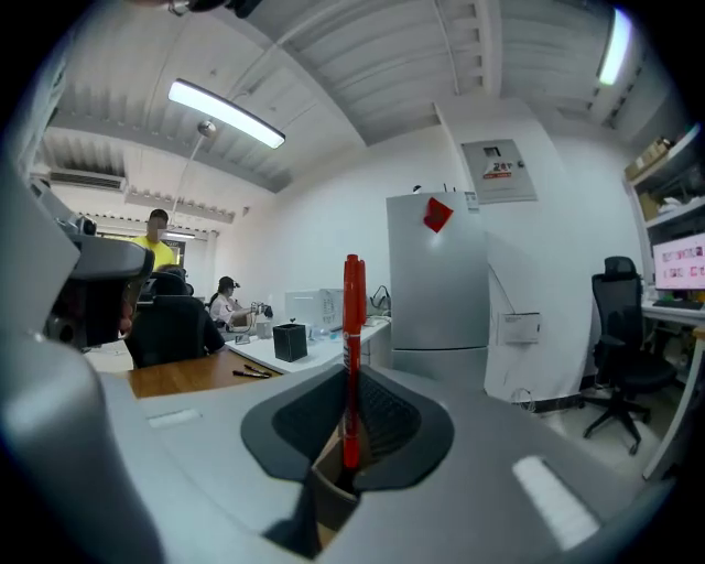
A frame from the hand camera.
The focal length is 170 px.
<question>What's the distance from my viewpoint to the surface at (213, 261)?</question>
<answer>3.73 meters</answer>
<question>How far is the marker near (350, 353) from me, looking through this camera?</question>
<answer>0.10 meters</answer>
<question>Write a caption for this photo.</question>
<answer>A robot gripper holds a red pen upright in a white-walled office while people sit and stand in the background.</answer>
<question>Roughly how far is the marker near (350, 353) from the surface at (427, 183) in the actual scene?</question>
<answer>1.72 meters</answer>
<question>in the picture how much farther away the surface at (362, 208) is than the surface at (432, 281)</question>
<answer>0.89 meters</answer>
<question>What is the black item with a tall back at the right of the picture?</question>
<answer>It is an office chair on wheels.</answer>
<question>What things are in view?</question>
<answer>A gripper holding a pen, a fridge, desks, office chairs, a black box-shaped holder, shelves, a monitor, ceiling lights and a few people.</answer>
